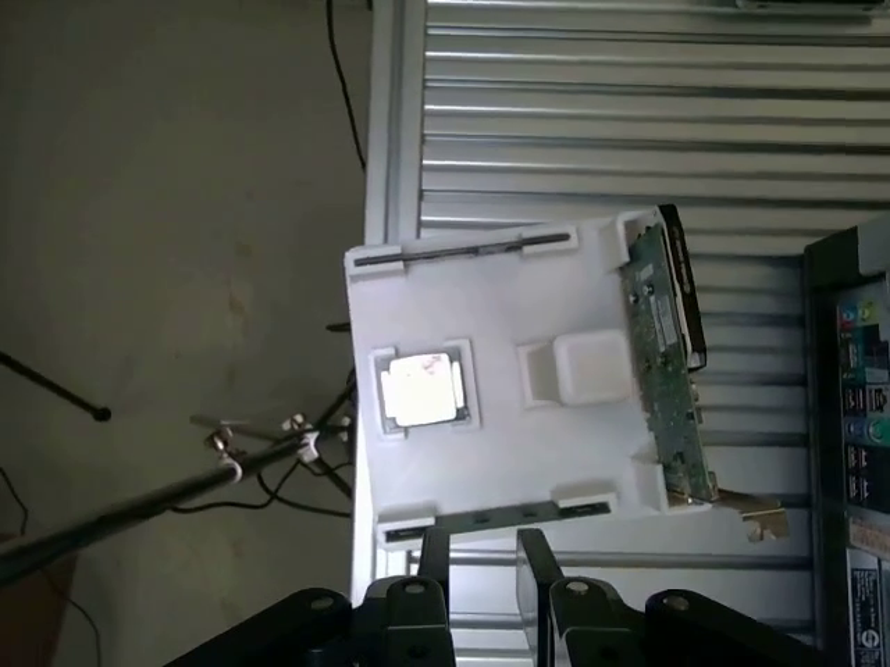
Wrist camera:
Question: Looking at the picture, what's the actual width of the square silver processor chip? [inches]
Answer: 1.9 inches

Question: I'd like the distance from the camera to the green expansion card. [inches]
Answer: 12.1 inches

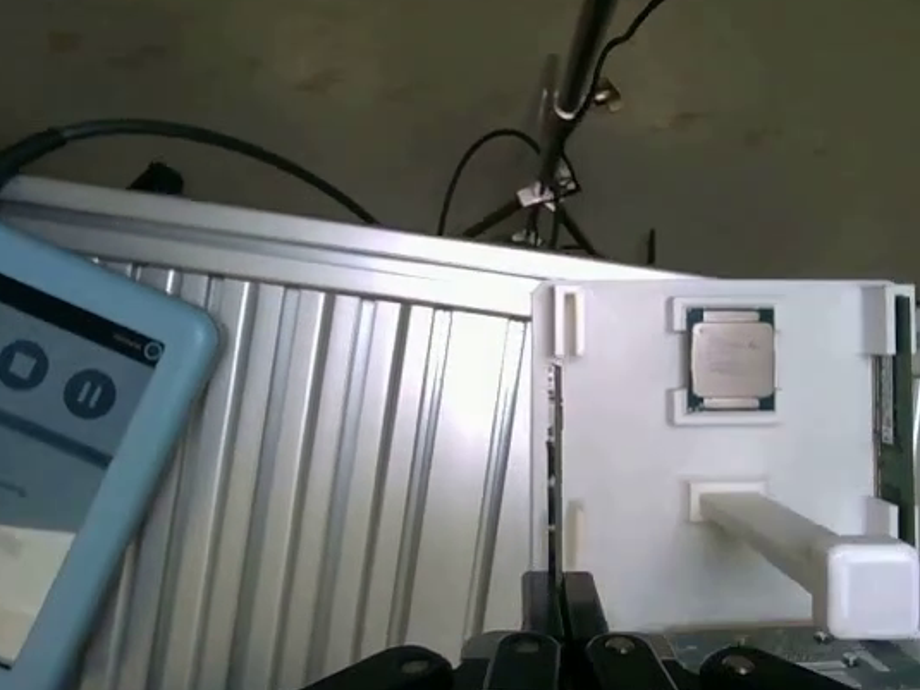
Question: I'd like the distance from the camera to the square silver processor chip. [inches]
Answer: 13.4 inches

